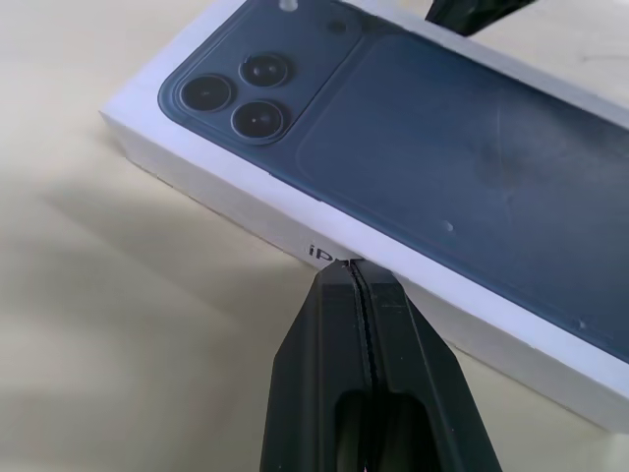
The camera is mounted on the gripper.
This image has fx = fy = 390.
Is distance camera to the white box seen at (245, 211) smaller than 8.4 cm?
No
What is the distance between the camera and the spot at pixel (258, 196)?
I'd say 10.0 cm.
Is it more than 20 cm from the camera to the spot at pixel (199, 121)?
No
If you measured straight from the spot at pixel (224, 215) to the white box seen at (245, 211) with a ruler, what would you get?
1.4 cm
